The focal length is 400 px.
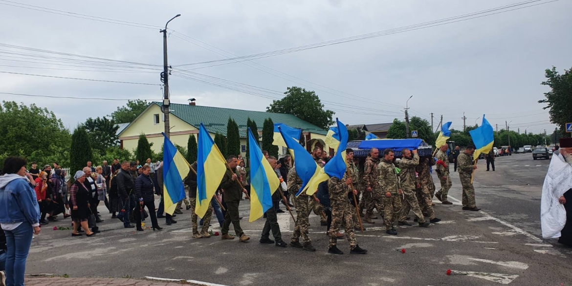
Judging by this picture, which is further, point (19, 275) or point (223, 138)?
point (223, 138)

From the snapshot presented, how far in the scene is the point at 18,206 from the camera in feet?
17.5

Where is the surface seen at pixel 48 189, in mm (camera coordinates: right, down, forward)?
(-7385, 1457, 12547)

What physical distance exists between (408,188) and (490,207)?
3.94 meters

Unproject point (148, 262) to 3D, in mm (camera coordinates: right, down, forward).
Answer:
(-2498, 2165, 7336)

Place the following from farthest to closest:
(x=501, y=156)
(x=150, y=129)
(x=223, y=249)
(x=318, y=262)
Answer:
(x=501, y=156) → (x=150, y=129) → (x=223, y=249) → (x=318, y=262)

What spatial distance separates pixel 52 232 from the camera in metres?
11.2

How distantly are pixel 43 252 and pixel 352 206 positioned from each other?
275 inches

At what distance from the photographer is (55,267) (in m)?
7.31

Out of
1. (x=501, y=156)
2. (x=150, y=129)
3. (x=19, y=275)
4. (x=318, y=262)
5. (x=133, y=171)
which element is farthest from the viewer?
(x=501, y=156)

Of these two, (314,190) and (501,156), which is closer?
(314,190)

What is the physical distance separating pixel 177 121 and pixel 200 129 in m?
33.6

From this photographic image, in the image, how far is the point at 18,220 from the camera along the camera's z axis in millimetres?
5352

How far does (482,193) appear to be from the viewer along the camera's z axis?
15.8 meters

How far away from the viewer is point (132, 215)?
11.8 meters

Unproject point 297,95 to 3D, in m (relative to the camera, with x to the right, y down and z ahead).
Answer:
(1.67, -6.95, 58.59)

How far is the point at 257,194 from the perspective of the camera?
8.06m

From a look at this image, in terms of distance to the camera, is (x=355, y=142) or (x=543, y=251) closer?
(x=543, y=251)

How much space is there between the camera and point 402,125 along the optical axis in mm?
48531

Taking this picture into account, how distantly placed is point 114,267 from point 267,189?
3073 millimetres

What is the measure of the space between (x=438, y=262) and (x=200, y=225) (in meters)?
6.53

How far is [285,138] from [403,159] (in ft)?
10.5

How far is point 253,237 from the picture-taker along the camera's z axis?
9.07 metres
